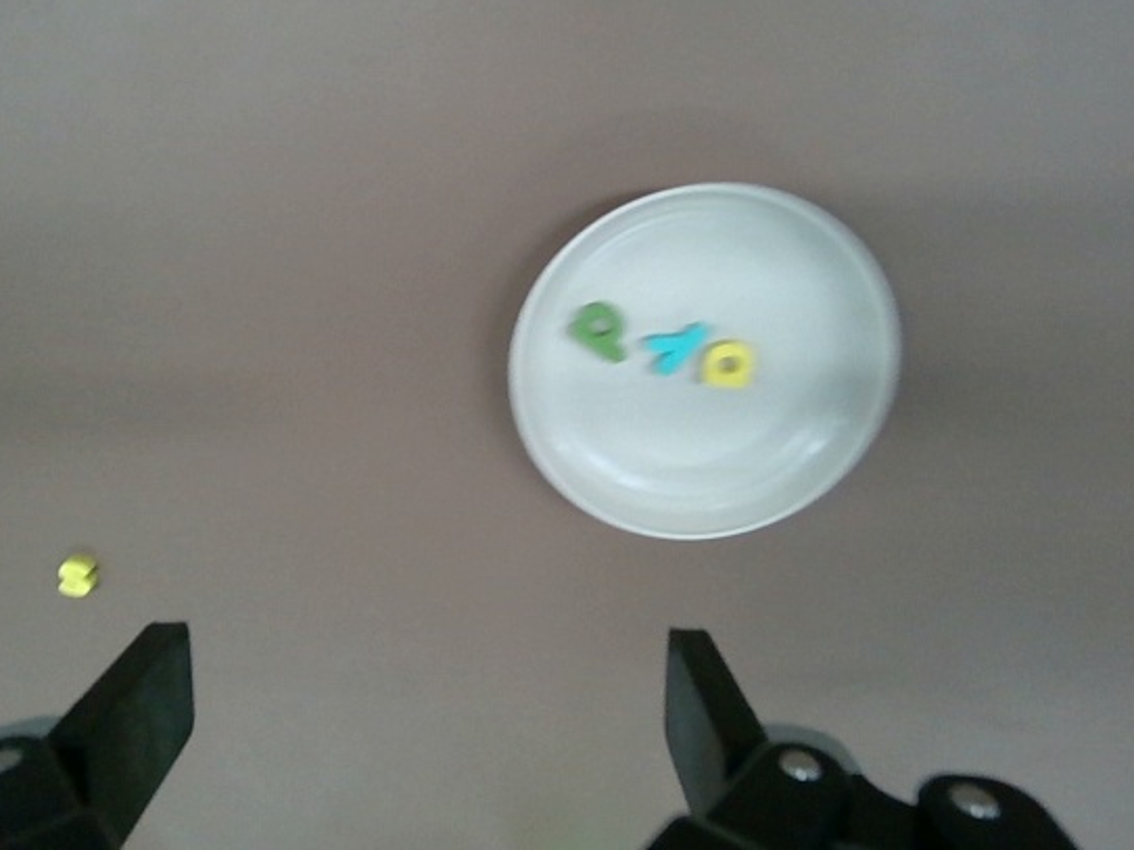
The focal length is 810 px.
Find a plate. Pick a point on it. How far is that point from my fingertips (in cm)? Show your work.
Where the fingertips would meet: at (436, 646), depth ≈ 16.4 cm
Plate: at (704, 358), depth ≈ 43.8 cm
Forward = object depth − fingertip depth = 43.8 − 16.4 = 27.4 cm
Right of the fingertips ≈ 12.7 cm
Down from the fingertips ≈ -5.7 cm
Total distance = √(forward² + right² + down²) = √(27.4² + 12.7² + (-5.7)²) = 30.7 cm
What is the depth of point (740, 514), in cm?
45.4
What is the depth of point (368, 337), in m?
0.452
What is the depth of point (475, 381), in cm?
45.7
